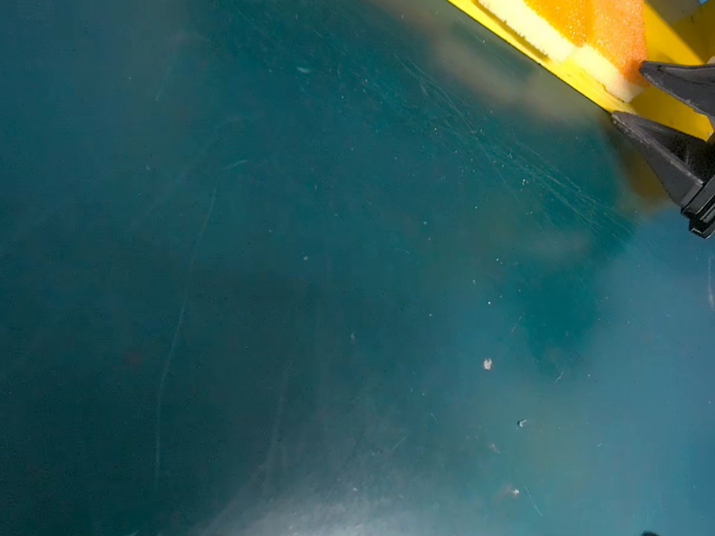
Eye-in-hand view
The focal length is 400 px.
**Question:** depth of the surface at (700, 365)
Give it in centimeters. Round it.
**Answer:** ~29 cm.

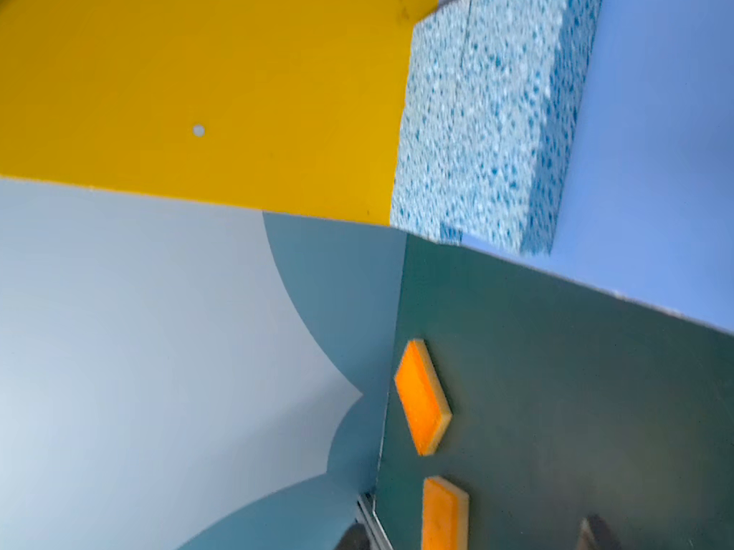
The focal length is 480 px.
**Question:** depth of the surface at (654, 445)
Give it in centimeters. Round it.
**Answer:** ~28 cm.

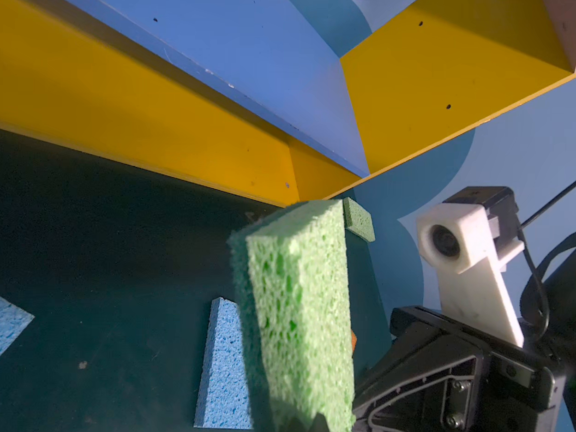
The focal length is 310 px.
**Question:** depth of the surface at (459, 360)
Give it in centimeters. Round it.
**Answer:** ~15 cm.

